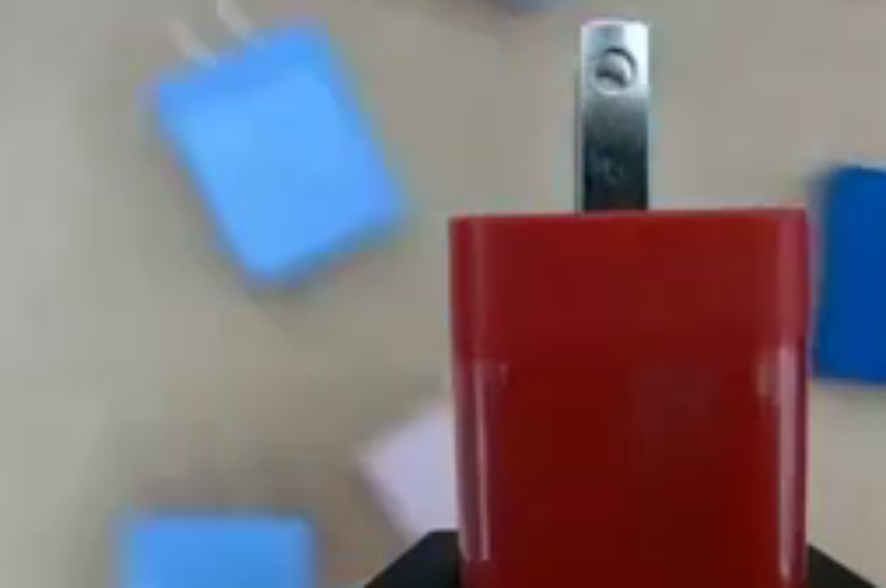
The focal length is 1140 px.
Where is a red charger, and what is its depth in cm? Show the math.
Pixel: (625, 309)
Edges: (460, 465), (803, 465)
Size in the image = 803 - 460 = 343 px
Actual size ≈ 2.5 cm
Distance = focal length × actual size / size in the image = 1140 × 2.5 / 343 = 8.3 cm
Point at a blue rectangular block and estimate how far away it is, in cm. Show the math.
Pixel: (884, 208)
Edges: (873, 384), (885, 171)
Size in the image = √((885 - 873)² + (384 - 171)²) = 213 px
Actual size ≈ 6.2 cm
Distance = focal length × actual size / size in the image = 1140 × 6.2 / 213 = 33.2 cm
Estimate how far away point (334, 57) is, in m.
0.28
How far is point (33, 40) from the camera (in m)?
0.29
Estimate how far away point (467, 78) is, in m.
0.32
